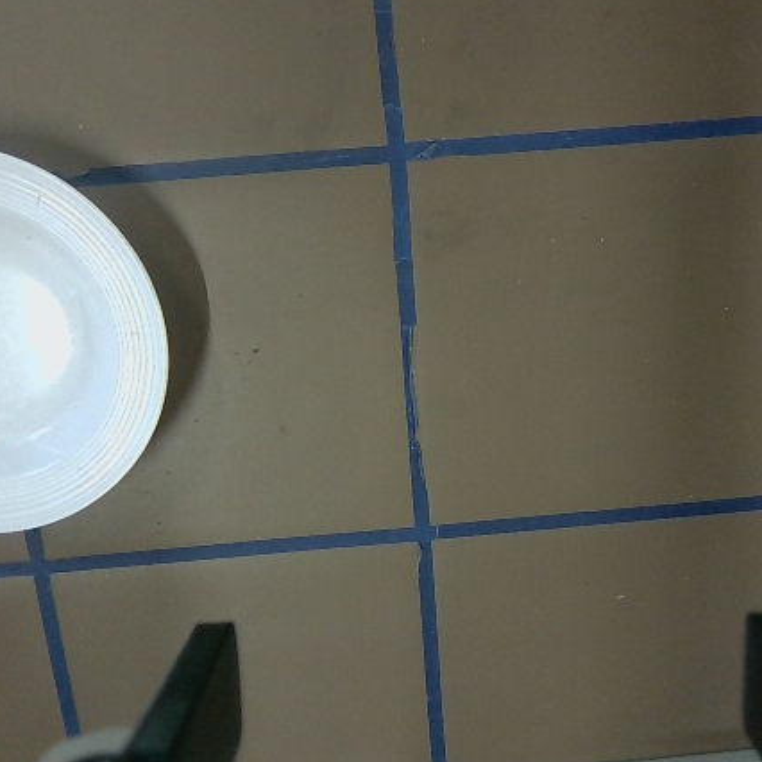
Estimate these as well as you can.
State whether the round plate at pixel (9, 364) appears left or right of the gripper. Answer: Left.
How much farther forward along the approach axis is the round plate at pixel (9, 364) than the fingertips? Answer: 12.9 in.
